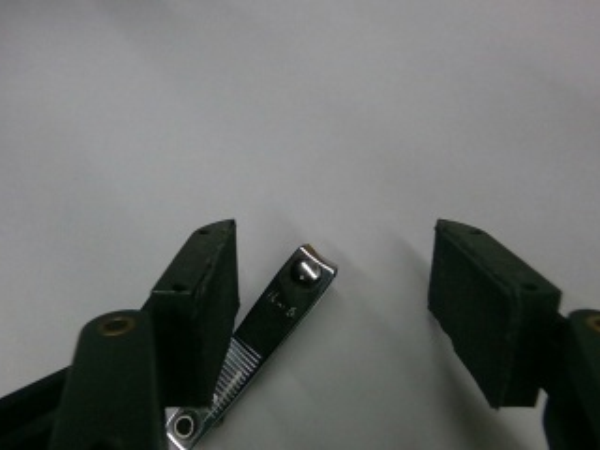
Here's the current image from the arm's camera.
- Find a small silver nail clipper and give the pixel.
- (x=285, y=314)
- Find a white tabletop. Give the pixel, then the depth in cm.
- (x=374, y=113), 13.9 cm
